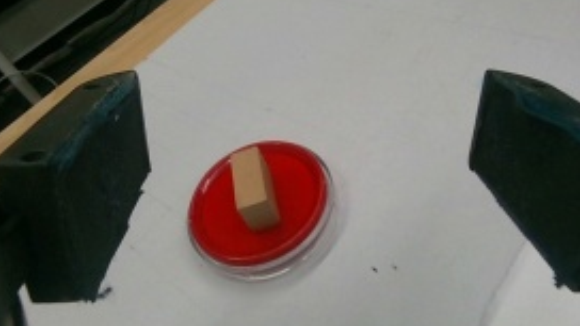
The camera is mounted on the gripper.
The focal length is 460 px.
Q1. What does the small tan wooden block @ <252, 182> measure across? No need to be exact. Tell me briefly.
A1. Probably around 17mm.

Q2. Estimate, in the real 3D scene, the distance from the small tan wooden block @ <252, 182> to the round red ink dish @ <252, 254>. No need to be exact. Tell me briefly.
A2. Close to 34mm.

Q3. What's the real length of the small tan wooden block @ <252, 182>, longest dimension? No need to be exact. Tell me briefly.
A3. Probably 39mm.

